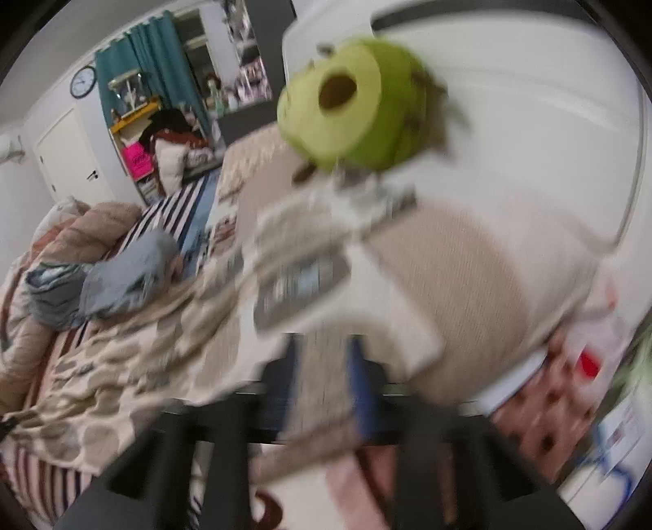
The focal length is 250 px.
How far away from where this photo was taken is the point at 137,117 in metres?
1.663

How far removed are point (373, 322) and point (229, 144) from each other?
4.453ft

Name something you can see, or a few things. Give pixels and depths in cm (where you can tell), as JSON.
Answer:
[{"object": "pants", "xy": [334, 285], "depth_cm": 20.6}, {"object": "white headboard", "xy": [530, 121]}, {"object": "beige pillow", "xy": [461, 276], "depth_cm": 16.9}]

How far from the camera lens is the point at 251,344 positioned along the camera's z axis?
0.699ft

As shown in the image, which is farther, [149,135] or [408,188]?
[149,135]

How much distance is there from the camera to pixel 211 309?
301mm

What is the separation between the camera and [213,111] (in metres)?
2.170

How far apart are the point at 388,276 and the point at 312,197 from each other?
23.2 cm

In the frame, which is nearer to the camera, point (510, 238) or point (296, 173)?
point (510, 238)

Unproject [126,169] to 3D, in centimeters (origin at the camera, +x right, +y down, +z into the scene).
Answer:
(-210.2, -117.1, 192.6)

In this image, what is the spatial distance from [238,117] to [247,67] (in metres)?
0.925

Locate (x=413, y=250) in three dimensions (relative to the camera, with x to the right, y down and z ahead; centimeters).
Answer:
(7.8, -2.2, 20.1)

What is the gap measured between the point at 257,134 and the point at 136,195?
7.218ft

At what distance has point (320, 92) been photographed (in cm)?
35.4

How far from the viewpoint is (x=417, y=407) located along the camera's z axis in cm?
6.9

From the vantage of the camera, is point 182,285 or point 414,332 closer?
point 414,332

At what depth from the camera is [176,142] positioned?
1495mm

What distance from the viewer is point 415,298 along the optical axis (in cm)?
17.3
